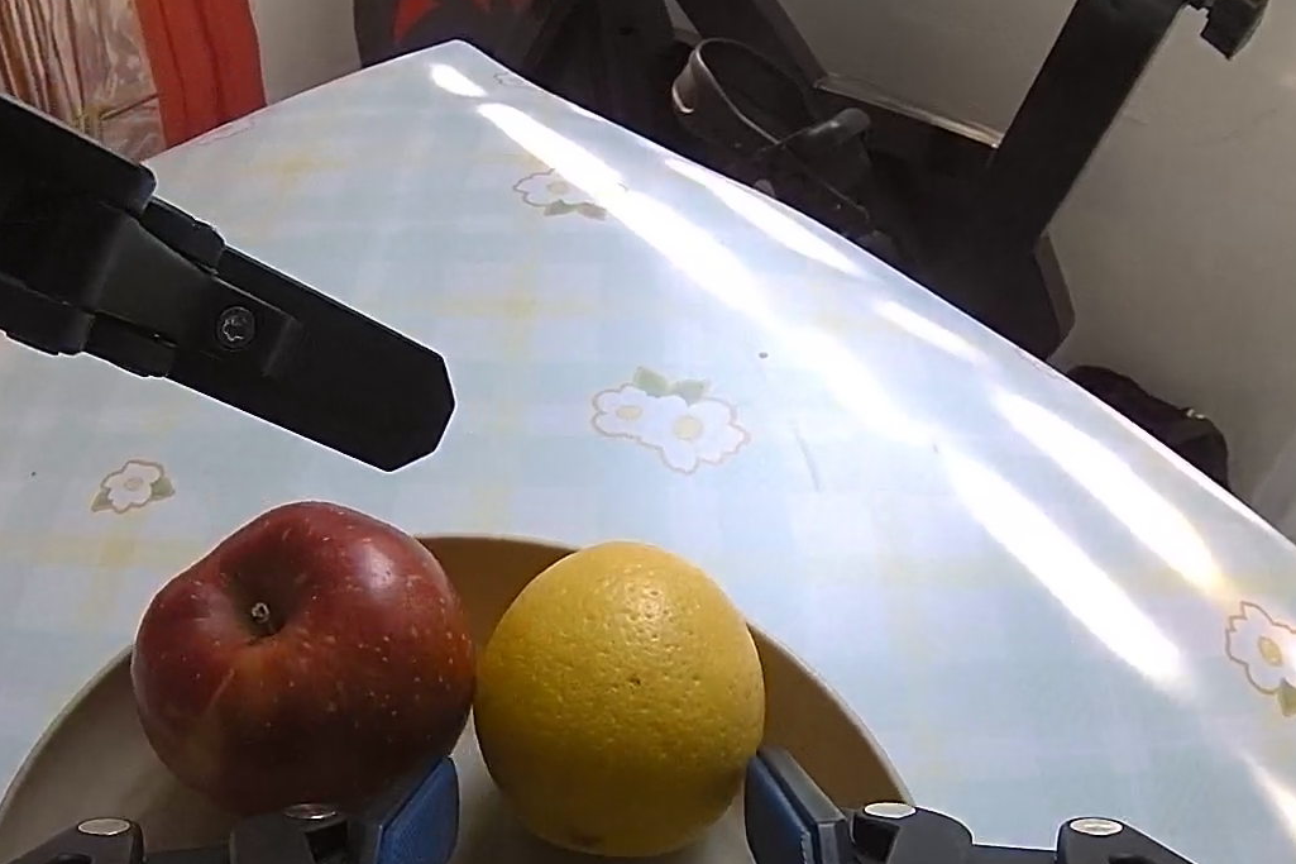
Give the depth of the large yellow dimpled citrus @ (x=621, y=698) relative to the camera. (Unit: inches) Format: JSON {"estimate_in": 5.5}
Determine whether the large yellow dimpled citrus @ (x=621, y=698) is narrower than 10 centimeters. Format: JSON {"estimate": true}
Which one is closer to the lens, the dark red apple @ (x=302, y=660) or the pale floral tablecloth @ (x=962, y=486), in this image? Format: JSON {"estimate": "dark red apple"}
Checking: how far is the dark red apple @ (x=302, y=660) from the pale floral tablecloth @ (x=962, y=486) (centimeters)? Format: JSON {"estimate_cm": 19.6}
